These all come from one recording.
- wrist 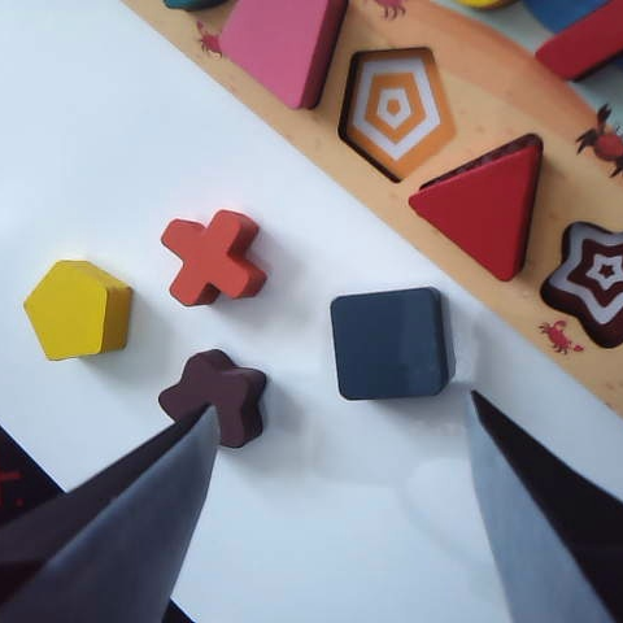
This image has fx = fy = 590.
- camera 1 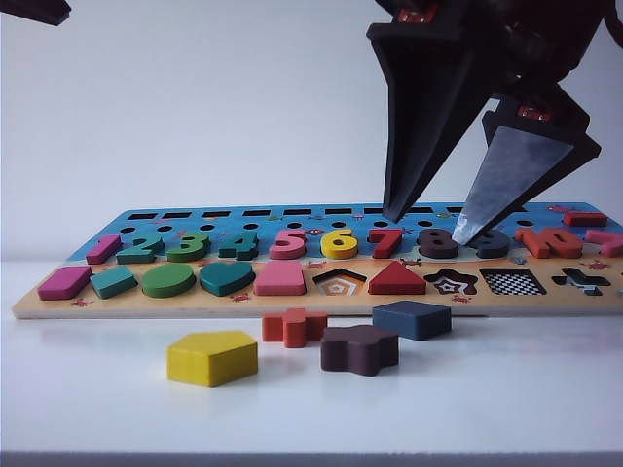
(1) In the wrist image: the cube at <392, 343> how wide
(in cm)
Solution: 3.5
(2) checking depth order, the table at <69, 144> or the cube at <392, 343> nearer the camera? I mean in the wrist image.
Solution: cube
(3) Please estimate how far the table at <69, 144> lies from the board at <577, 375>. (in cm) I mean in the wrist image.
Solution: 18.3
